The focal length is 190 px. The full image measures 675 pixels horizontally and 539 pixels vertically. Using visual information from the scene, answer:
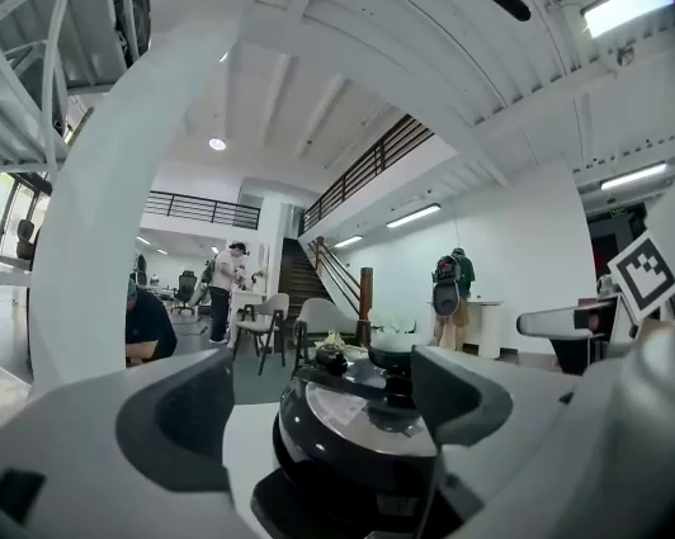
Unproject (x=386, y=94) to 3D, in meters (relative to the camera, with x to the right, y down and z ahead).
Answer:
(0.405, -1.369, 1.164)

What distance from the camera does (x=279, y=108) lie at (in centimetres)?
416.5

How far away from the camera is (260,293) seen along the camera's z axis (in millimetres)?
2453

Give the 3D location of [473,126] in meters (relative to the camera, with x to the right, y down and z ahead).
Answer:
(1.495, -1.518, 1.527)

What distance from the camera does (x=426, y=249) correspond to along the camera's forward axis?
340.0 centimetres

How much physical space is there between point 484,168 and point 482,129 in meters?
0.867

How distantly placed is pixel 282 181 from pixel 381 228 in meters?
3.828

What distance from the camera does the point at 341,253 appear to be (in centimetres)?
585.5

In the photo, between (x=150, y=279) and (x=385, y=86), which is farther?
(x=150, y=279)

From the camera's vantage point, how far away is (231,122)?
4.275 metres

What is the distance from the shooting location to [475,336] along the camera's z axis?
236.5 cm

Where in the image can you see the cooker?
(359, 444)

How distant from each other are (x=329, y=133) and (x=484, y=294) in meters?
5.791

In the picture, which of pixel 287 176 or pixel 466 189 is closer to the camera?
pixel 466 189

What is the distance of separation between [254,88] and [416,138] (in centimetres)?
415.3

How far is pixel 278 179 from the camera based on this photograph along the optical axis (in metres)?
5.910

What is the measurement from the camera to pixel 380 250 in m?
4.471

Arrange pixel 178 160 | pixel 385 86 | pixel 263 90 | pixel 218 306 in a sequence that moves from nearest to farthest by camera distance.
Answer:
pixel 385 86 → pixel 218 306 → pixel 263 90 → pixel 178 160
